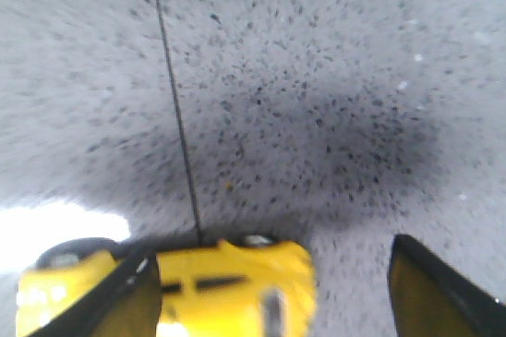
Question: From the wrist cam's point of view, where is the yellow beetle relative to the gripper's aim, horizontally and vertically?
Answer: left: 0.013 metres / down: 0.025 metres

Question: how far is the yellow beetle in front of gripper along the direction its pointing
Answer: 0.019 metres

